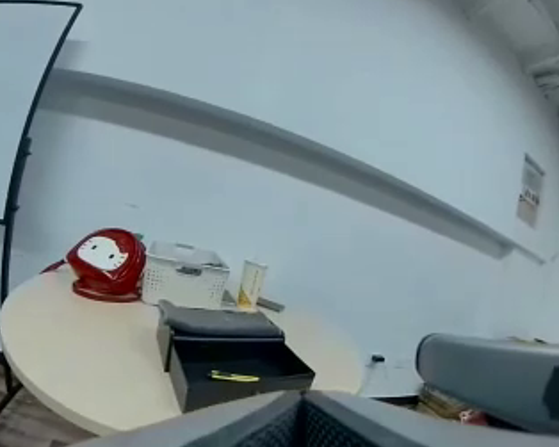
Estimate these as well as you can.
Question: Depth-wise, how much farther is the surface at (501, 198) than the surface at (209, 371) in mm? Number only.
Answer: 1140

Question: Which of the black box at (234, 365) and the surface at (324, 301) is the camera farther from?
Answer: surface at (324, 301)

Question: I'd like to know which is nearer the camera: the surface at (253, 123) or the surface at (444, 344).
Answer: surface at (444, 344)

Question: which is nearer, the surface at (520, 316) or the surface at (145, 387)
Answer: surface at (145, 387)

